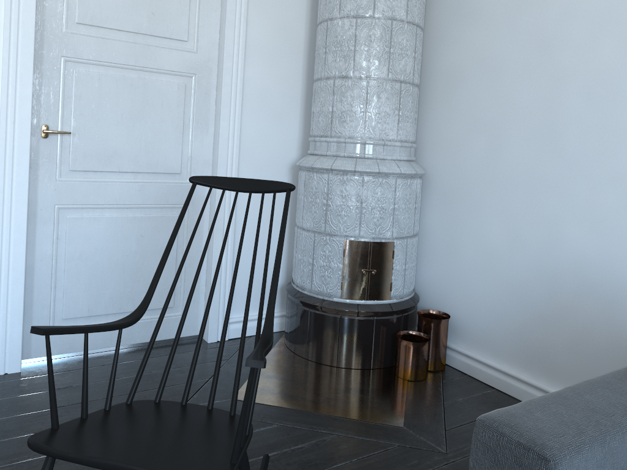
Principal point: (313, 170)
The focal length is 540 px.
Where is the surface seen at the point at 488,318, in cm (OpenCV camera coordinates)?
(89, 75, 273)

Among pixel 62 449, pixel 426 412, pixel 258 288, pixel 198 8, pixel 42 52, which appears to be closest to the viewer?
pixel 62 449

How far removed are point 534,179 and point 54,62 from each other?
92.2 inches

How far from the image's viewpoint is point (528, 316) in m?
2.54

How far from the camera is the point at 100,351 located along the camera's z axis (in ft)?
9.21

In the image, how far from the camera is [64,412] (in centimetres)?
218

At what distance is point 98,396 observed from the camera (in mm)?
2325

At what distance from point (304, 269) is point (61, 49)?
64.9 inches

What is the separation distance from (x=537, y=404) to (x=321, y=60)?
2.02 m

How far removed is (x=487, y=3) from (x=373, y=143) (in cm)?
94

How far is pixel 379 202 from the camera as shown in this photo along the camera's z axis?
2.78 metres

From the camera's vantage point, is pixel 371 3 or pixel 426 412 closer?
pixel 426 412

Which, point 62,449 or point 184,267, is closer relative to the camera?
point 62,449

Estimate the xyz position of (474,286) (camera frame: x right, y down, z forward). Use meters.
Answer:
(0.84, 0.60, 2.81)

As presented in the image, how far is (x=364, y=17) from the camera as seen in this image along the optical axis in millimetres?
2789

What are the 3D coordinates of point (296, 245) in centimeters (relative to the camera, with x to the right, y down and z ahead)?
(-9, 42, 304)

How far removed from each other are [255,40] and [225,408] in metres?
1.92

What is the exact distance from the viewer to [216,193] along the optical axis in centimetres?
298

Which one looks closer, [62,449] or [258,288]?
[62,449]

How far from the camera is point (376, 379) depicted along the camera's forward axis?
268cm

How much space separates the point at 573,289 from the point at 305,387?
129cm

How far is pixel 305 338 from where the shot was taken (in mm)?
2874

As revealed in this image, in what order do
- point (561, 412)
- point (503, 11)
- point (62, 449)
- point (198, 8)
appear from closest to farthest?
point (62, 449), point (561, 412), point (503, 11), point (198, 8)
